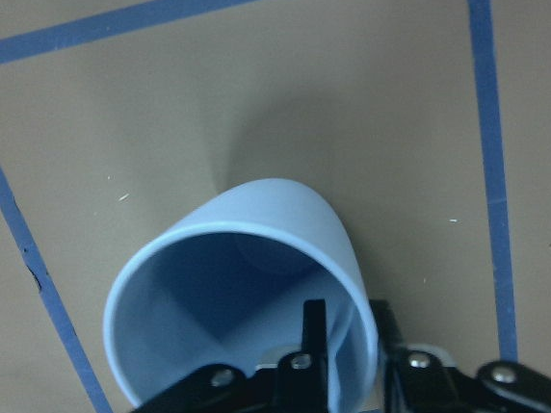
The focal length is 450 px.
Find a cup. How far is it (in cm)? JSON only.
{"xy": [217, 289], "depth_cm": 19.7}
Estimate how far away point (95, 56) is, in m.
0.200
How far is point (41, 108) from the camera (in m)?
0.208
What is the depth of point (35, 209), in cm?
22.6
